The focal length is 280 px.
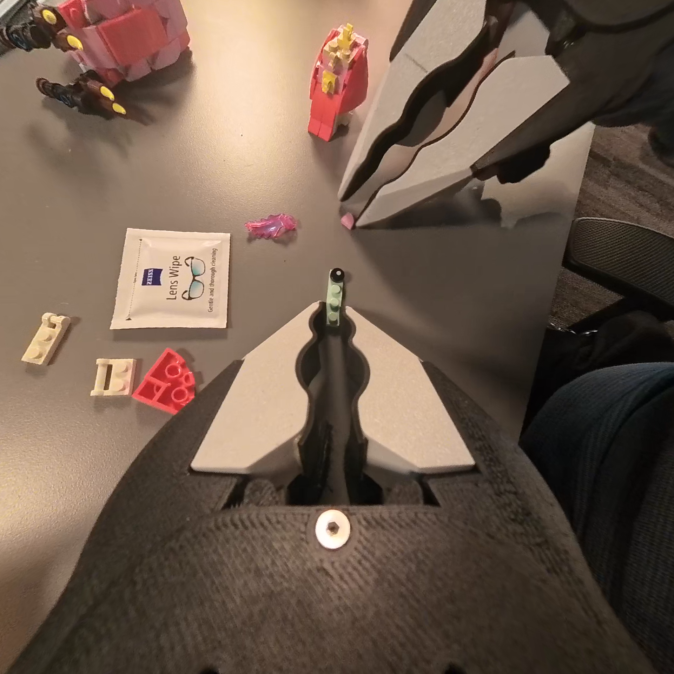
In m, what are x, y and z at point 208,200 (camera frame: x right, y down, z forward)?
(-0.072, -0.077, 0.160)

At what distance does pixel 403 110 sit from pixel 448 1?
0.04m

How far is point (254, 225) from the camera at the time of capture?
0.16 metres

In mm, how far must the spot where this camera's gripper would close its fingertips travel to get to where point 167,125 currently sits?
151

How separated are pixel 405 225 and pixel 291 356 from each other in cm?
12.8

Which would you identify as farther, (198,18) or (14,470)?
(198,18)

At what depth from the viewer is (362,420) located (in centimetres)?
7.5

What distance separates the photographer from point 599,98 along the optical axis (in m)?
0.10

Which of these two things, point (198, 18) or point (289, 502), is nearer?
point (289, 502)

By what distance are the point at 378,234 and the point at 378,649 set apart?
174mm

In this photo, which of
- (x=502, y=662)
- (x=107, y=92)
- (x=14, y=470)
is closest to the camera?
(x=502, y=662)

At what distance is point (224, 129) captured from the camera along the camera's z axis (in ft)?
0.57

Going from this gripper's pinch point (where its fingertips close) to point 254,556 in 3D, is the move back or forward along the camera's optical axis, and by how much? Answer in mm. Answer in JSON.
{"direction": "back", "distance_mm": 105}

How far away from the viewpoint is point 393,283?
167 millimetres

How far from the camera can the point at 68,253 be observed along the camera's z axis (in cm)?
13.8

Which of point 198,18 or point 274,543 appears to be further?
point 198,18

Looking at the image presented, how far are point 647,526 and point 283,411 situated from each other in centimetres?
19.5

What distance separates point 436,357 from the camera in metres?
0.16

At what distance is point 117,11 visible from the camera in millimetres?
146

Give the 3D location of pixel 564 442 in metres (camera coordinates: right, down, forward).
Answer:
(0.167, 0.077, 0.207)

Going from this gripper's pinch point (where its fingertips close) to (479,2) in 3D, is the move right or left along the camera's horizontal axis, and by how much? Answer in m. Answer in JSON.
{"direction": "right", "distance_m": 0.057}

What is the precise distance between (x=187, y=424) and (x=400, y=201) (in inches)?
5.59

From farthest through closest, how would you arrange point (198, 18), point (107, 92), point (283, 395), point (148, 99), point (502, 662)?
point (198, 18) > point (148, 99) > point (107, 92) > point (283, 395) > point (502, 662)

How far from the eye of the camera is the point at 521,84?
115mm

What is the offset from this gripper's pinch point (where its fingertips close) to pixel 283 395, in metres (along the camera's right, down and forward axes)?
(-0.016, 0.032, -0.070)

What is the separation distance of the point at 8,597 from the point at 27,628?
0.01 metres

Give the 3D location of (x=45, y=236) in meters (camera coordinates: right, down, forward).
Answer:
(-0.142, -0.049, 0.138)
